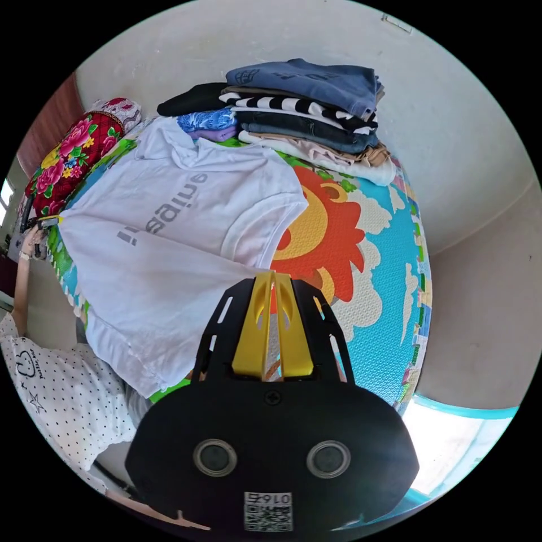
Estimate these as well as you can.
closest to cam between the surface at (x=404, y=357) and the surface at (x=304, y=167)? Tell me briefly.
The closer one is the surface at (x=404, y=357).
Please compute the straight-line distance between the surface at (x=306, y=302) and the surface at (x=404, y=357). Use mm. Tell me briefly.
Straight line: 302 mm.
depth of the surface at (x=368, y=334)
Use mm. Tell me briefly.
Maybe 231 mm.
